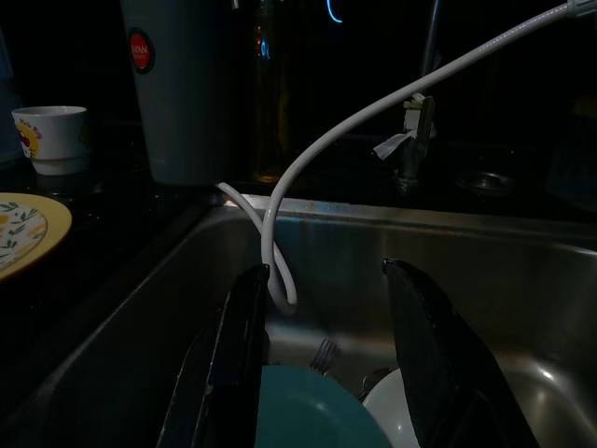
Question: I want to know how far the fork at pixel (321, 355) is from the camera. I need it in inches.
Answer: 20.0 in

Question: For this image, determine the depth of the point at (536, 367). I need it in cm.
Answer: 45.8 cm

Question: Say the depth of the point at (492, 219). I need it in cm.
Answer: 45.4 cm

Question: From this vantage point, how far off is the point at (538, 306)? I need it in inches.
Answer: 17.7 in

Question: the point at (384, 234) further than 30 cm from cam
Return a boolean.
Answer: true

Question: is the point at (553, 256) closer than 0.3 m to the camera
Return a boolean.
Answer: false

